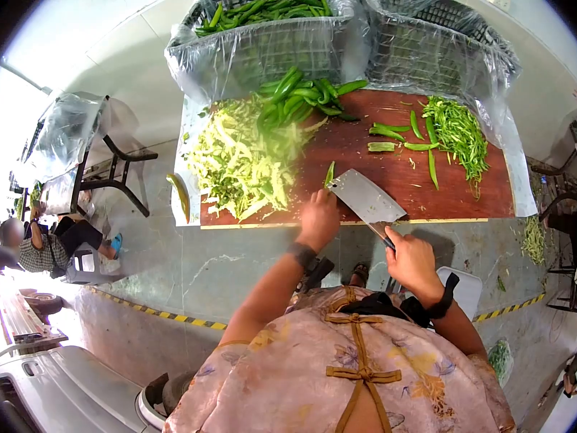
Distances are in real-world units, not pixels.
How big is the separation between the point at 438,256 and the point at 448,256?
0.328 ft

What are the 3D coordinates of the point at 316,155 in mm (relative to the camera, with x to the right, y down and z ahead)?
(69, -150, 534)

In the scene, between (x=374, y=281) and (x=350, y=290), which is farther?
(x=374, y=281)

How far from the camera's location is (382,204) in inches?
17.52

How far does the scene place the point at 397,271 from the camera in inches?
12.92

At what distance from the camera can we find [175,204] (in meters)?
0.592

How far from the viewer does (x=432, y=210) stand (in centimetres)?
48.6

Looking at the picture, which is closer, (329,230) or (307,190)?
(329,230)

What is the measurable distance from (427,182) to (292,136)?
1.209 feet

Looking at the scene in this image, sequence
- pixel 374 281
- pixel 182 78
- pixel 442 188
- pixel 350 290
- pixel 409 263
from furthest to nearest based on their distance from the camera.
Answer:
pixel 374 281
pixel 442 188
pixel 182 78
pixel 350 290
pixel 409 263

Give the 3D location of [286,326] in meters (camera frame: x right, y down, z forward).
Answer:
(-0.004, 0.147, 0.273)

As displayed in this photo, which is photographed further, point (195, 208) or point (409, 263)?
point (195, 208)

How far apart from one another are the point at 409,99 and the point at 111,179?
152.1cm

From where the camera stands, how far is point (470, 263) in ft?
3.452

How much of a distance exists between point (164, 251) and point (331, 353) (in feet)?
4.641

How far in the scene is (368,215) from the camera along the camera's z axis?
44.0 cm

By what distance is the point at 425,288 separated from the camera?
29.1cm

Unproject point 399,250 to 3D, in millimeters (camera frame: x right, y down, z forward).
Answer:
(184, 55, 332)

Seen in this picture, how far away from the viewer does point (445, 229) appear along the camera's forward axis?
111.3 centimetres

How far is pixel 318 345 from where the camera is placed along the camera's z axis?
22.3cm

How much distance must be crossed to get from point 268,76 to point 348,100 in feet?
0.760

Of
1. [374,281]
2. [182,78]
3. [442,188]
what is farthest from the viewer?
[374,281]

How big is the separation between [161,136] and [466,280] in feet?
6.379
